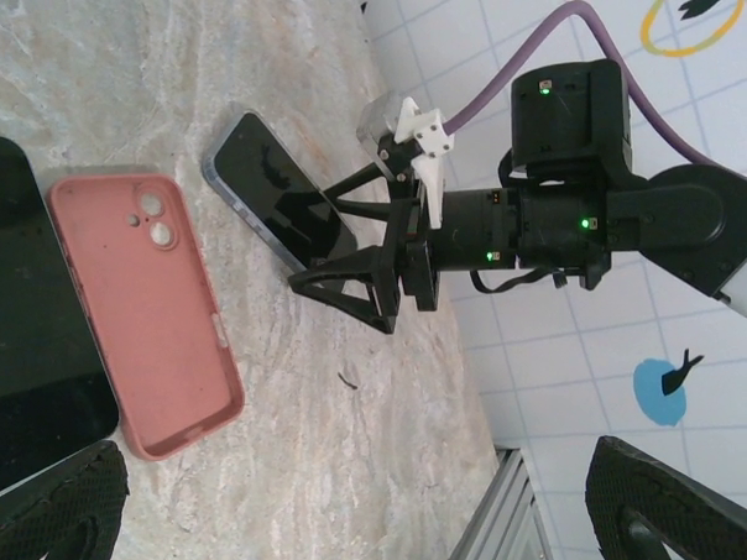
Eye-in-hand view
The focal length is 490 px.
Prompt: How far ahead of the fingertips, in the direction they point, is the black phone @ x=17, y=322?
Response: 10.9 centimeters

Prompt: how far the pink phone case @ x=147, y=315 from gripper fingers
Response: 20.2 centimeters

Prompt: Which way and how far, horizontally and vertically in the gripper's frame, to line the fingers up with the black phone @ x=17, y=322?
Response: 14.5 centimeters left, 3.1 centimeters down

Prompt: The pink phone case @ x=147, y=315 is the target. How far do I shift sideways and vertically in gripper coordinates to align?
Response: 11.2 centimeters left, 5.6 centimeters down

